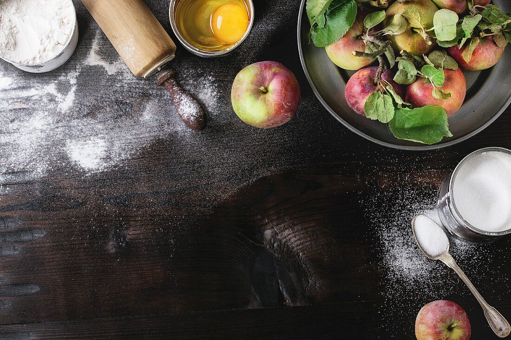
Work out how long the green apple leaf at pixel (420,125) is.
about 6.0 centimetres

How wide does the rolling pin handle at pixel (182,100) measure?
about 2.4 centimetres

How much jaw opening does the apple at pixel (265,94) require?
about 7.5 centimetres

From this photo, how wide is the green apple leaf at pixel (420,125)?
about 3.6 centimetres

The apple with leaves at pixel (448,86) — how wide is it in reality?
about 6.4 centimetres

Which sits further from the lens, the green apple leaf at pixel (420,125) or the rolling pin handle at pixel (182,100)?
the rolling pin handle

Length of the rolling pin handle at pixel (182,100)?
about 8.6 centimetres

